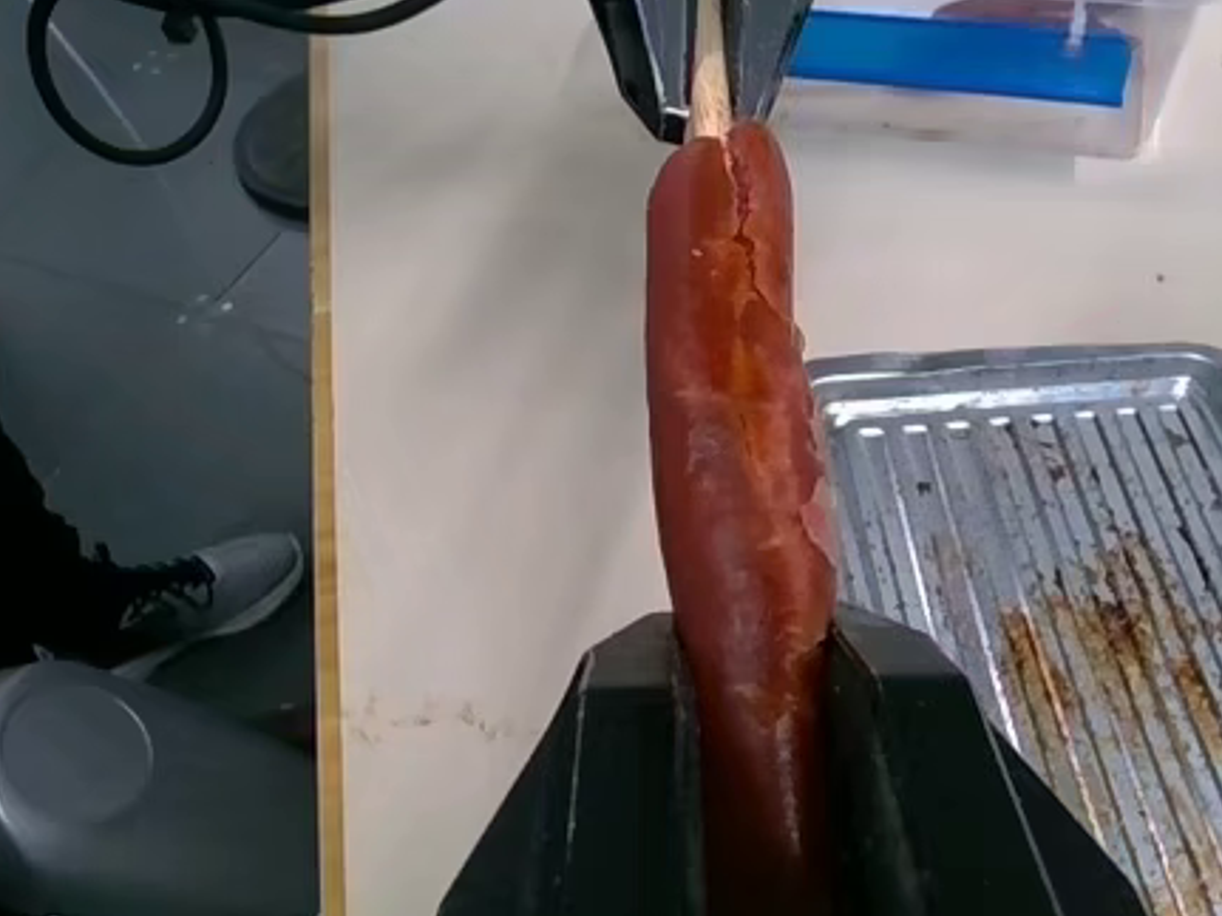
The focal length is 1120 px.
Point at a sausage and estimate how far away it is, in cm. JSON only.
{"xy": [747, 520], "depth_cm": 8.8}
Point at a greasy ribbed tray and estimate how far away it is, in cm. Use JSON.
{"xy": [1098, 523], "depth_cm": 28.2}
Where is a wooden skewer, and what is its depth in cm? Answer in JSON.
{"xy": [707, 109], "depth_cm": 12.8}
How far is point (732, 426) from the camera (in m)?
0.093
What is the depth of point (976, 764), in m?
0.068
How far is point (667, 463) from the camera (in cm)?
9.4
